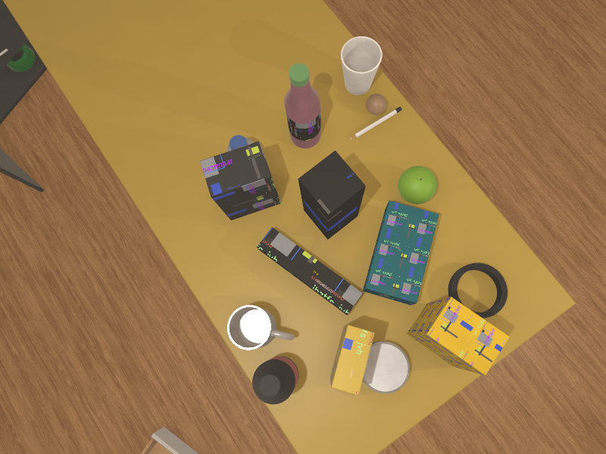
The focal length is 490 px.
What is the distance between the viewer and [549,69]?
1886mm

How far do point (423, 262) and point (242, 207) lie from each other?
0.33m

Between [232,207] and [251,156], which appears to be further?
[232,207]

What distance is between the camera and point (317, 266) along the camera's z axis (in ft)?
2.80

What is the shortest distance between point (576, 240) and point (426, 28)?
995mm

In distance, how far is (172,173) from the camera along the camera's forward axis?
3.093 ft

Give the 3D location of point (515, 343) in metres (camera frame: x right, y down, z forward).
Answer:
(0.370, 0.202, 0.847)

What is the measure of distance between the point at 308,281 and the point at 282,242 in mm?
84

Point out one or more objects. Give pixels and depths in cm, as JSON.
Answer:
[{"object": "box", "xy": [351, 359], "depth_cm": 68.7}, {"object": "ball", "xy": [376, 104], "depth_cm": 91.2}, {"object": "pencil", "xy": [376, 122], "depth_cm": 93.7}]

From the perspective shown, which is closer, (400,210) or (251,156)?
(251,156)

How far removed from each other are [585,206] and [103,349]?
5.945 ft

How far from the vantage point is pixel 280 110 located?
3.149 ft

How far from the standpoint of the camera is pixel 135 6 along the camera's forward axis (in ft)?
3.36

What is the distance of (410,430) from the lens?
1.64m

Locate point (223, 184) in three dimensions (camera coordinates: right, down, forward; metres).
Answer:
(-0.125, -0.067, 0.759)

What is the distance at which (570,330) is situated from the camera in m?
1.68

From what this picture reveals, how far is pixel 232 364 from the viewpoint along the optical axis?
5.611 feet
